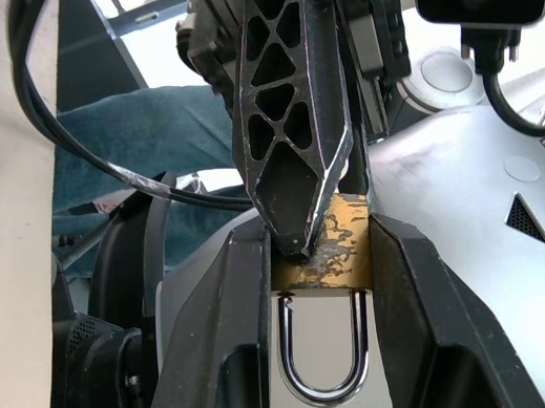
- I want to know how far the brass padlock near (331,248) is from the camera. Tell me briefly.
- From the viewpoint of this photo, the brass padlock near (331,248) is 3.5in away.
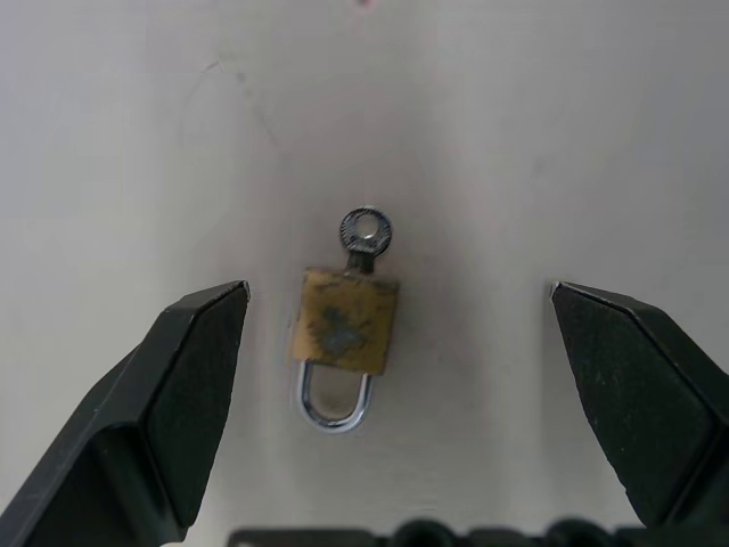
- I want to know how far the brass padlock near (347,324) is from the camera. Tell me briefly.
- From the viewpoint of this photo, the brass padlock near (347,324) is 4.1in away.
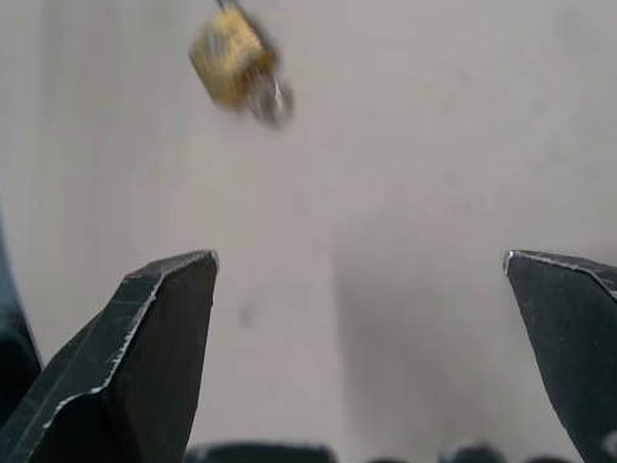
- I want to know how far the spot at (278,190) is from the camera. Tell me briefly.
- From the viewpoint of this photo, the spot at (278,190) is 5.7in away.
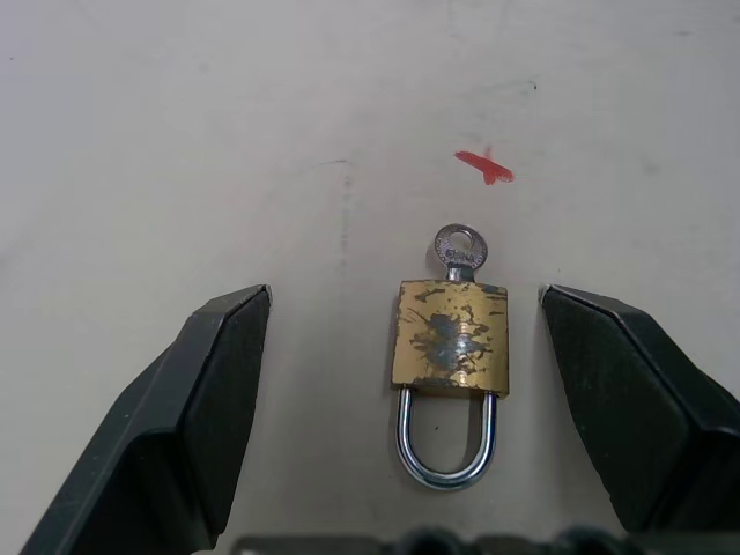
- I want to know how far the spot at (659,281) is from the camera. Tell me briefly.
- From the viewpoint of this photo, the spot at (659,281) is 3.9in away.
